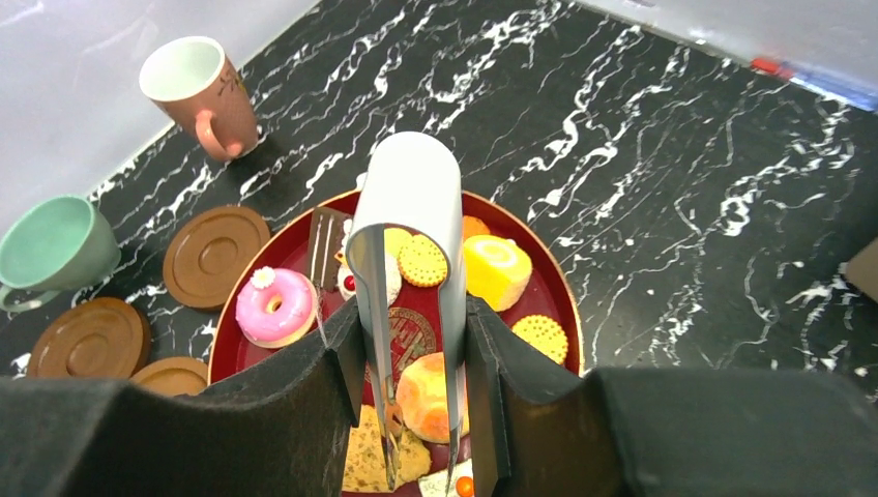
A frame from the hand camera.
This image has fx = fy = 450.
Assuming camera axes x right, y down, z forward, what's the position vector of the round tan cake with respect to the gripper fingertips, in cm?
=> -0.5, 8.8, 17.4
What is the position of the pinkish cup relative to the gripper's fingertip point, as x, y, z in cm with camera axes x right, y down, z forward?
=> -20.8, -14.9, 27.2
